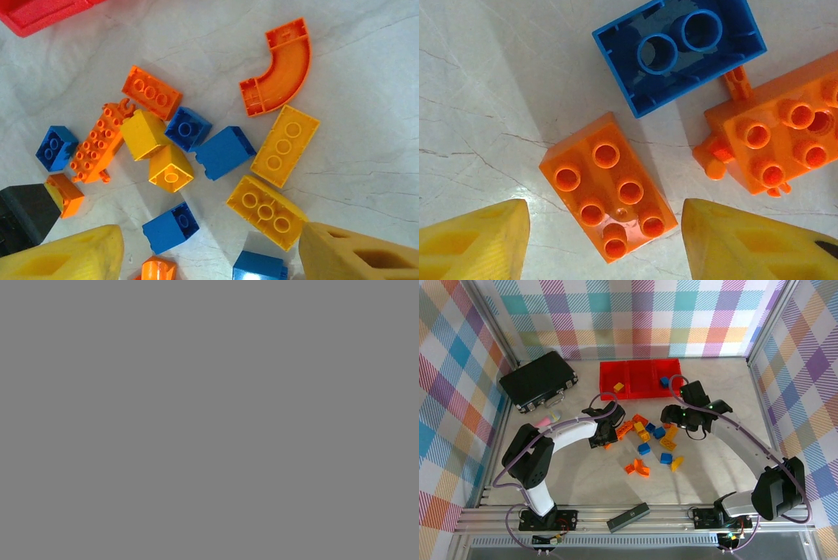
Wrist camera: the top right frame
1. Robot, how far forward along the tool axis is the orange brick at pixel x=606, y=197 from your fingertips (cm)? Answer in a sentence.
The fingertips would draw level with the orange brick at pixel x=606, y=197 after a forward move of 0.9 cm.
